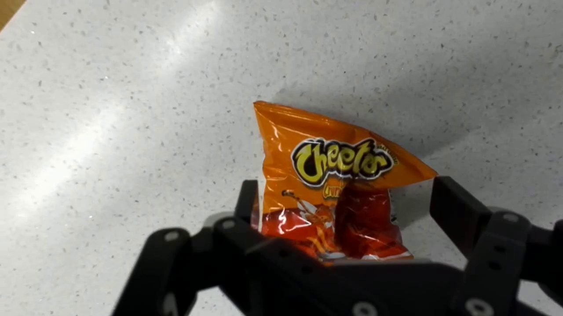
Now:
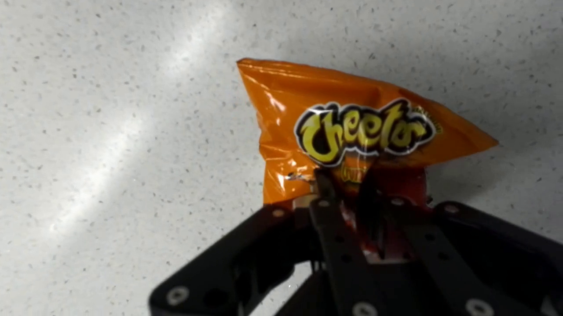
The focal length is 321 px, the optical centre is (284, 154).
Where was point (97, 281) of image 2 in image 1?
[122, 267]
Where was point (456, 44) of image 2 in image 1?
[433, 108]
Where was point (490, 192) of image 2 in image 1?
hidden
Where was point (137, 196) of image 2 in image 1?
[168, 199]
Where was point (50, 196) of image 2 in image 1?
[92, 193]
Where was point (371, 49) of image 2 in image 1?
[370, 104]
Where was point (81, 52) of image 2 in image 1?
[140, 80]
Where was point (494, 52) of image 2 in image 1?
[459, 116]
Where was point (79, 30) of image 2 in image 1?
[141, 62]
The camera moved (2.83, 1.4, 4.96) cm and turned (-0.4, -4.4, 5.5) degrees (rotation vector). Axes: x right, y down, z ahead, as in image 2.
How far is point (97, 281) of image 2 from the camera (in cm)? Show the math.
Same point in image 1: (122, 267)
Lens distortion: small
Corrected for the turn = (122, 267) rotated by (0.4, 4.4, -5.5) degrees = (163, 274)
Disparity in x = 163 − 97 = 66 px
Pixels from centre = 163 − 284 = -121 px
Depth = (focal length × move right − pixels from centre × move ahead) / disparity = (321 × 2.83 − (-121) × 4.96) / 66 = (908.43 − (-600.16)) / 66 = 1508.59 / 66 = 22.9 cm
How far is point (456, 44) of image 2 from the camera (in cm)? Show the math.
Same point in image 1: (433, 108)
Lens distortion: small
Corrected for the turn = (433, 108) rotated by (0.4, 4.4, -5.5) degrees = (459, 88)
Disparity in y = 88 − 44 = 44 px
Pixels from centre = 88 − 154 = -66 px
Depth = (focal length × move down − pixels from centre × move ahead) / disparity = (321 × 1.4 − (-66) × 4.96) / 44 = (449.4 − (-327.36)) / 44 = 776.76 / 44 = 17.7 cm
